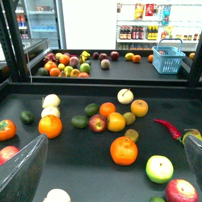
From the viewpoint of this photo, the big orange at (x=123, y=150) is 55.9 centimeters away.
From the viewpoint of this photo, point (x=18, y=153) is 7.7 centimeters away.
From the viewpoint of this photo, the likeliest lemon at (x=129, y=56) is 182.2 centimeters away.
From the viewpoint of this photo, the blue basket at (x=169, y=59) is 138.6 centimeters away.
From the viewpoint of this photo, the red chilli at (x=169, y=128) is 76.0 centimeters away.
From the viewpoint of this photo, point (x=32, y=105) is 94.5 centimeters away.
